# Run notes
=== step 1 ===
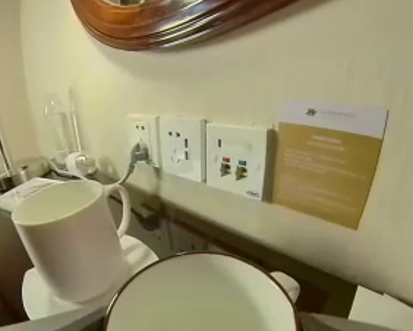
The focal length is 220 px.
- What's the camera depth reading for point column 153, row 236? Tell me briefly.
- 28.6 centimeters from the camera.
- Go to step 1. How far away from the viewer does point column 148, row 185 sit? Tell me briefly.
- Maybe 41.9 centimeters.
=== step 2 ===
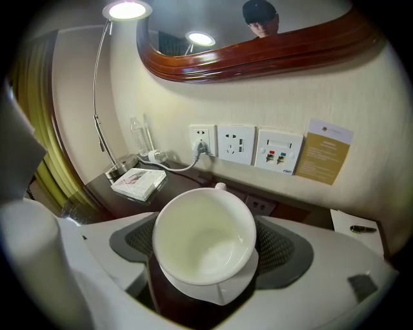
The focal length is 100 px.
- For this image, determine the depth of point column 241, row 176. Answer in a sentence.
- Its depth is about 25.6 centimeters.
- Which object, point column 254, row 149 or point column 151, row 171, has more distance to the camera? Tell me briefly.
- point column 151, row 171
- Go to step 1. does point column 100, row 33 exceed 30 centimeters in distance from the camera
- yes
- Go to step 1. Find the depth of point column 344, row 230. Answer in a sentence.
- It's about 20.3 centimeters away.
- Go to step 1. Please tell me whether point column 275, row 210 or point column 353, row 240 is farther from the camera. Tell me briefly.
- Point column 275, row 210.
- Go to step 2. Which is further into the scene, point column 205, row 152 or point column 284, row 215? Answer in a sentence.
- That's point column 205, row 152.
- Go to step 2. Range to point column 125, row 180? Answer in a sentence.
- It's about 27.5 centimeters away.
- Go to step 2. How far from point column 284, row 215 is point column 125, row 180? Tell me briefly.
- Somewhere around 45.7 centimeters.
